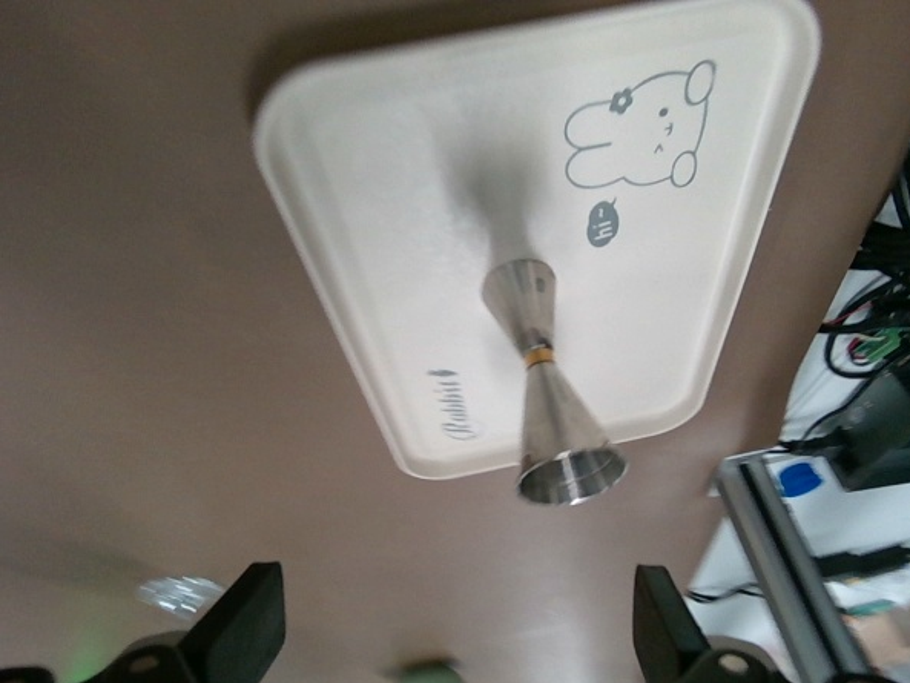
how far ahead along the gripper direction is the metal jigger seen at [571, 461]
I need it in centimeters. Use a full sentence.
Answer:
To be level with the metal jigger seen at [571, 461], the gripper must still advance 8.3 cm.
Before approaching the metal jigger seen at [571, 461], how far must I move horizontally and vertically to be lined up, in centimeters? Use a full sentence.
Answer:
In the plane perpendicular to the gripper's axis, the tool must move to align with the metal jigger seen at [571, 461] by 4.1 cm to the right and 2.0 cm up.
